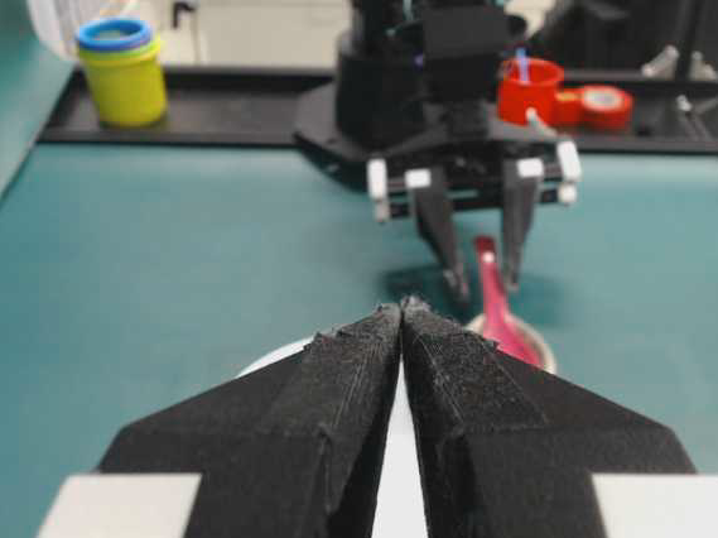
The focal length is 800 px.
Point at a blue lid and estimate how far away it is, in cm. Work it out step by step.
Position in the image: (90, 41)
Edge pixels: (76, 36), (150, 32)
Size in pixels = sqrt((150 - 76)^2 + (36 - 32)^2) = 74 px
Physical size: about 6.2 cm
Distance from the camera = focal length * physical size / size in pixels = 800 * 6.2 / 74 = 67.0 cm
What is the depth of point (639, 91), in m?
0.852
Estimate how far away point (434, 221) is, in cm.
49.4
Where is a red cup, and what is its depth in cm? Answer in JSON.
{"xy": [529, 90], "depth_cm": 72.6}
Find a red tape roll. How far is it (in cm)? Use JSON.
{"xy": [605, 109], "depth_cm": 75.0}
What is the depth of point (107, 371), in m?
0.473
